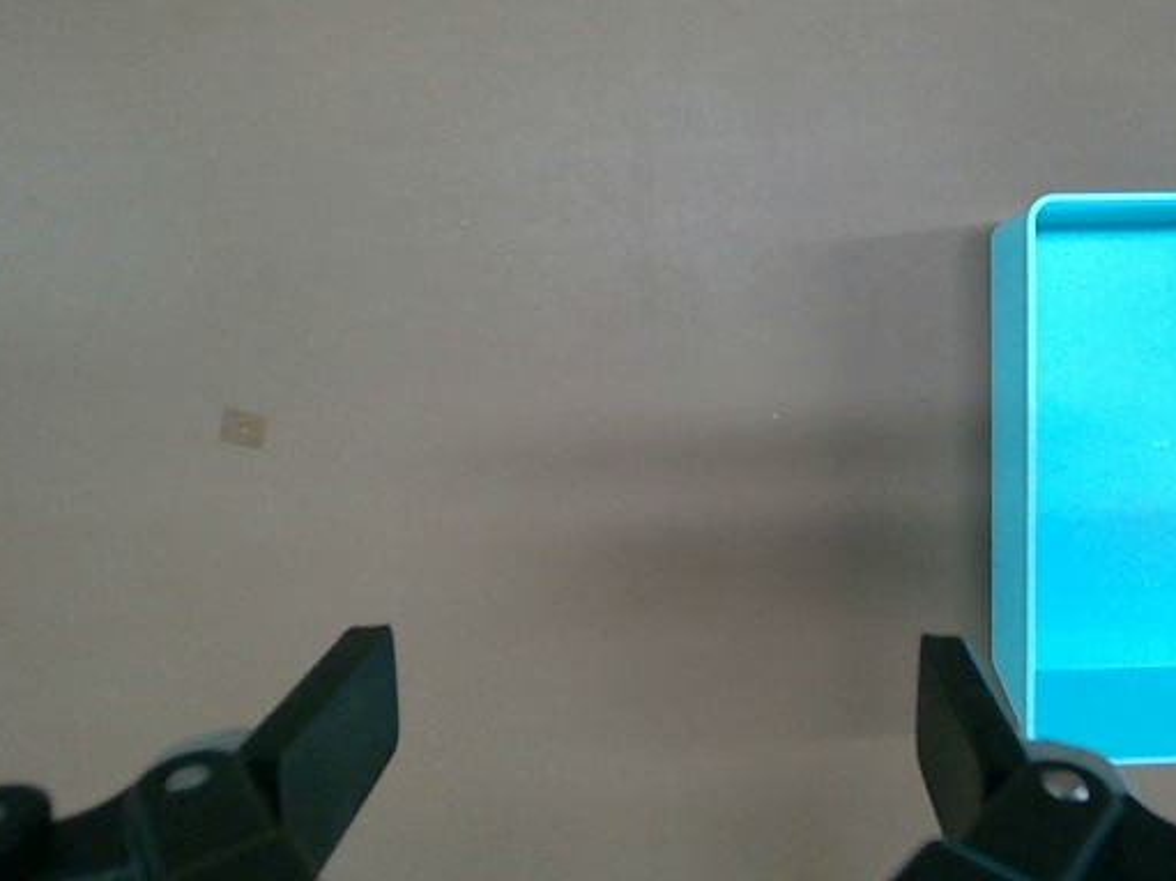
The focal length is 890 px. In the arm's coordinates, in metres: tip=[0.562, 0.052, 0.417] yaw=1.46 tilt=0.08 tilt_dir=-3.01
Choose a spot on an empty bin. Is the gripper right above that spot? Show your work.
Empty bin: pixel (1011, 468)
Spot straight below the gripper: (714, 402)
Error right in the image ≈ 0.174 m
Error up in the image ≈ -0.035 m
Image right, in the arm's axes = (cos(yaw), sin(yaw)) = (cos(1.46), sin(1.46)) = (0.111, 0.994)
Image up, in the arm's axes = (-sin(yaw), cos(yaw)) = (-0.994, 0.111)
Move = error right × image right + error up × image up = 0.174 × (0.111, 0.994) + (-0.035) × (-0.994, 0.111) = (0.054, 0.169) m
Target = tip + move = (0.562, 0.052) + (0.054, 0.169) = (0.616, 0.221) m
Distance to move = √(0.054² + 0.169²) = 0.177 m
Lined up (within 0.02 m)? 0.177 ≥ 0.02, so no
